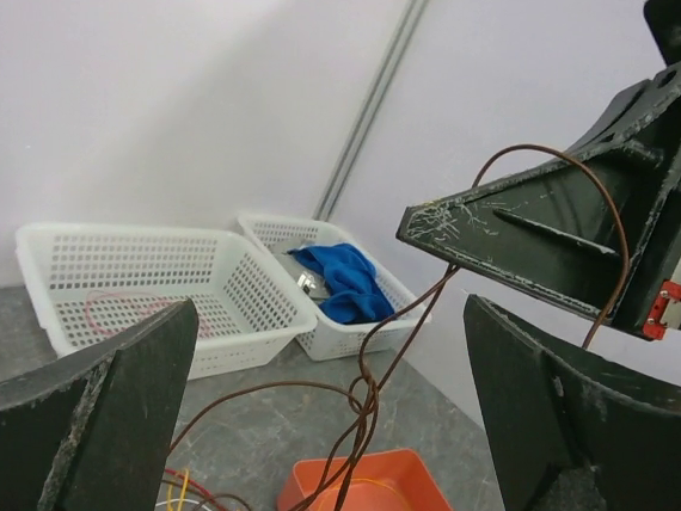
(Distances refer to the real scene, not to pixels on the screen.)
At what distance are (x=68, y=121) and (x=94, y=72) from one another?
7.2 cm

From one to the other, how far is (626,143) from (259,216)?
0.80 metres

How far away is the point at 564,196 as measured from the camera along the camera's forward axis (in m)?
0.18

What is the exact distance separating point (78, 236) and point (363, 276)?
46.6 centimetres

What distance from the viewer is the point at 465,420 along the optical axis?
80.4cm

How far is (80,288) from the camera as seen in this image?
663 millimetres

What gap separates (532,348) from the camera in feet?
0.33

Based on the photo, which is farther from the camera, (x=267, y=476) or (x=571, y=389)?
(x=267, y=476)

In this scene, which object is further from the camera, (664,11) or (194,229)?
(194,229)

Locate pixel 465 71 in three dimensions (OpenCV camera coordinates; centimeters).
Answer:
(22.5, -33.3, 83.9)

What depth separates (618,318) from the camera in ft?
0.54

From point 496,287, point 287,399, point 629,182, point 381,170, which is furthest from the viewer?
point 381,170

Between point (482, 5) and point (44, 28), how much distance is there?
67.8cm

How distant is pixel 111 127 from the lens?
63.6 cm

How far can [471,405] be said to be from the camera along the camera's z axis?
828 mm

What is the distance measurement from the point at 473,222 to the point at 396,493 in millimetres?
530

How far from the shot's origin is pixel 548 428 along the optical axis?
3.59 inches

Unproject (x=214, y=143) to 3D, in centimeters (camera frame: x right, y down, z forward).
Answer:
(-20.8, -18.4, 76.8)

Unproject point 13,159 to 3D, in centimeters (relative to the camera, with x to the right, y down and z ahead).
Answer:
(-40.9, -12.1, 57.5)

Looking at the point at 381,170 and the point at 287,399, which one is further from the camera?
the point at 381,170

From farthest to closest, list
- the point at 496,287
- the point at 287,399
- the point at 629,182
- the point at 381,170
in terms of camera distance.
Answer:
the point at 381,170, the point at 496,287, the point at 287,399, the point at 629,182

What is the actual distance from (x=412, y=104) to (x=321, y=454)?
65.3 centimetres

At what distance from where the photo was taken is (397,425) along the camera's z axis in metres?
0.72
